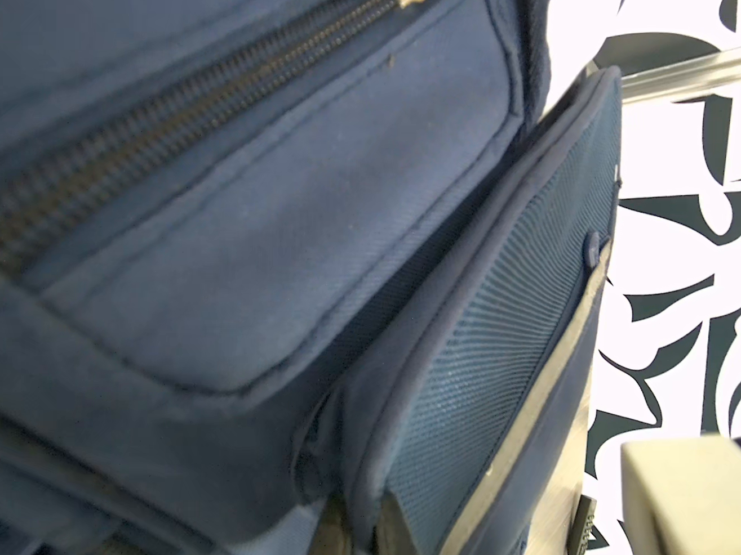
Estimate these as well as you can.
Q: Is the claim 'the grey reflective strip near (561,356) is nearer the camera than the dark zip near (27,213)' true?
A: No.
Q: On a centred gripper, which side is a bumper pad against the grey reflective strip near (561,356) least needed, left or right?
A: Left.
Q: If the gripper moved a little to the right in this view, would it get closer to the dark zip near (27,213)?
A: No.
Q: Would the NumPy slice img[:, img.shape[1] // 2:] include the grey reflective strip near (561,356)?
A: Yes.
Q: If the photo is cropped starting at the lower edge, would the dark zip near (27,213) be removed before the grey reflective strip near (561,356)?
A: No.
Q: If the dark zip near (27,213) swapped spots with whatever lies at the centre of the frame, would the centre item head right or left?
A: Left.
